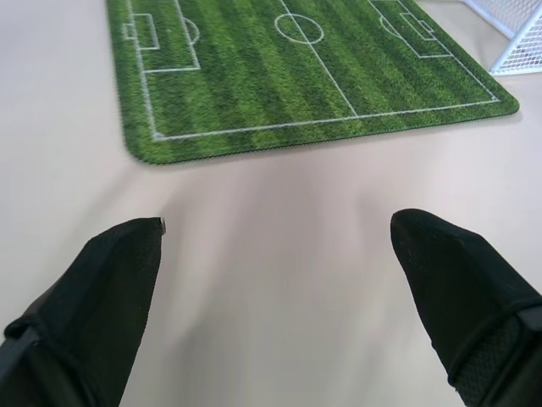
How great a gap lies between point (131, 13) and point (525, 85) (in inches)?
10.30

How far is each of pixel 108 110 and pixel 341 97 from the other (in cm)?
11.9

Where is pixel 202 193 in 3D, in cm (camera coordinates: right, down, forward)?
(-2.6, -0.3, 13.4)

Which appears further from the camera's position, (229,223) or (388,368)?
(229,223)

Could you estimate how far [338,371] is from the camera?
0.104 m

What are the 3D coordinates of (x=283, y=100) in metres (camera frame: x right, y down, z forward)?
(0.008, -0.053, 0.174)

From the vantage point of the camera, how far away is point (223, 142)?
0.493 feet

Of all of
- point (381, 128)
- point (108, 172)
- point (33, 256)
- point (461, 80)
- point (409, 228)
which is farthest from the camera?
point (461, 80)

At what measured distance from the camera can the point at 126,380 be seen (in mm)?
73

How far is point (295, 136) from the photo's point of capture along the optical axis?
160 mm

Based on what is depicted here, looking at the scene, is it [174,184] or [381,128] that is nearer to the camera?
[174,184]

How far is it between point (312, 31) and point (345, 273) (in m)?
0.169

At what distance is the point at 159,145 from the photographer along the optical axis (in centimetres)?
14.4

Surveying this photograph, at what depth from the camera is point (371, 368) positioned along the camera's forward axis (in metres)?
0.106

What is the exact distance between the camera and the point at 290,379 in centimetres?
10.1

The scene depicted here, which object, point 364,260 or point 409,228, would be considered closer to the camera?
point 409,228

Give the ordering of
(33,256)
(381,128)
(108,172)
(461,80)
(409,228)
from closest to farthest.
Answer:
1. (409,228)
2. (33,256)
3. (108,172)
4. (381,128)
5. (461,80)

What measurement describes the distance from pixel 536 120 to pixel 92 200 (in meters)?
0.248

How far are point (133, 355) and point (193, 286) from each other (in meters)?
0.037

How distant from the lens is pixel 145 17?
0.197 meters

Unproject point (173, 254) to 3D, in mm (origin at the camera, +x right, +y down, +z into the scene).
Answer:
(-33, 19, 118)

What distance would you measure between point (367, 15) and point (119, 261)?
0.254m

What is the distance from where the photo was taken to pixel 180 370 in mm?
97
